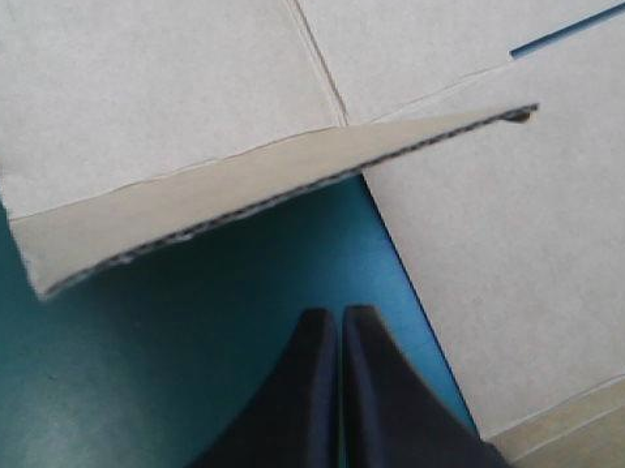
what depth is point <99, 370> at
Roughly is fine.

about 20 cm

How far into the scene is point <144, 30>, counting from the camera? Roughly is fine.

about 21 cm

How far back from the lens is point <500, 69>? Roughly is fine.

about 20 cm

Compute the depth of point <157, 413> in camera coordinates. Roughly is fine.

about 20 cm

